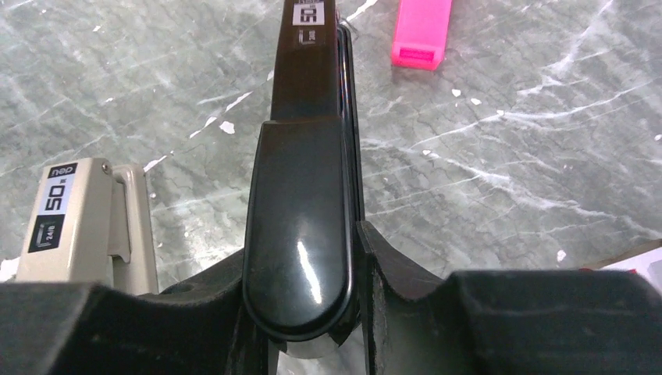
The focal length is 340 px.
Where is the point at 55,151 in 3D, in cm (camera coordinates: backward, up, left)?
(-18.9, 2.0, 15.9)

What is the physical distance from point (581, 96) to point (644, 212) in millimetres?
62

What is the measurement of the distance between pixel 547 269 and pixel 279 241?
13.7 centimetres

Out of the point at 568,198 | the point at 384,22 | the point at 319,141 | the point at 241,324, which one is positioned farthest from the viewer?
the point at 384,22

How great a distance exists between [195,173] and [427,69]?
0.13 m

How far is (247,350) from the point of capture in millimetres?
81

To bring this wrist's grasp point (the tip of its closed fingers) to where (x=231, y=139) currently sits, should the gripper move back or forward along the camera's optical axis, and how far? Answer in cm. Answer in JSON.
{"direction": "forward", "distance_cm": 3.2}

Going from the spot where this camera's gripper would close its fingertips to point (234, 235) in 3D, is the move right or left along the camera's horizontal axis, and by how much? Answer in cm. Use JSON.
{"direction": "left", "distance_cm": 4.7}

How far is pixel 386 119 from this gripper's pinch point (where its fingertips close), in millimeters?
67

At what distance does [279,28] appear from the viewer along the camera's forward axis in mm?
188

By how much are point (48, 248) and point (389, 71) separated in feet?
0.57

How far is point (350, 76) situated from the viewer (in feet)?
0.55

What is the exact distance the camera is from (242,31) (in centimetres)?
19.0

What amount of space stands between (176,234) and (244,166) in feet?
0.16

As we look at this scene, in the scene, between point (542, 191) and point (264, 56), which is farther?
point (264, 56)

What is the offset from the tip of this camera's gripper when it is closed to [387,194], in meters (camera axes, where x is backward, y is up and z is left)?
(-0.020, 0.015, -0.031)

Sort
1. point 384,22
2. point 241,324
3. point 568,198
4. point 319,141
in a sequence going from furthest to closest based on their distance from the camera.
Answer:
point 384,22 → point 568,198 → point 319,141 → point 241,324

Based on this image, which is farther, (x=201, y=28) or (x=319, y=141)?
(x=201, y=28)

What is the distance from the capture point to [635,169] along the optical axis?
16.0 cm

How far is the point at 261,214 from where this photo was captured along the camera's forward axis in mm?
101

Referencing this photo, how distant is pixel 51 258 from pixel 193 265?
0.06m

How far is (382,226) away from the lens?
167 mm

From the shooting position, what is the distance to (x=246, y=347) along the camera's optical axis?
79 millimetres

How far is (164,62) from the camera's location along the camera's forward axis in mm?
191

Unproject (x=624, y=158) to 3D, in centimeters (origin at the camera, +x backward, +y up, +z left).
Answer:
(-16.2, 1.3, -13.9)

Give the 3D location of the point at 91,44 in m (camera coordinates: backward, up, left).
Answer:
(-0.198, 0.084, 0.145)

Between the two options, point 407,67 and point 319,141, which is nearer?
point 319,141
